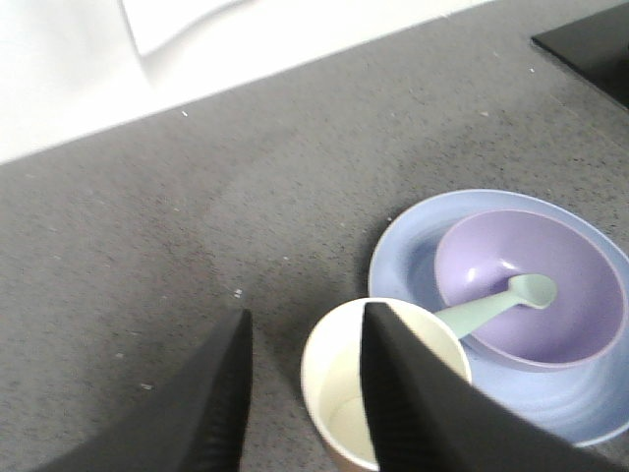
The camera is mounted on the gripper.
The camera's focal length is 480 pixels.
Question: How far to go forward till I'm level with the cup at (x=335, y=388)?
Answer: 13.8 centimeters.

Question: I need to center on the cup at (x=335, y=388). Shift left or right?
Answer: Right.

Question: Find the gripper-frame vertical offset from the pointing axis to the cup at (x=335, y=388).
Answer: Down by 13.8 centimeters.

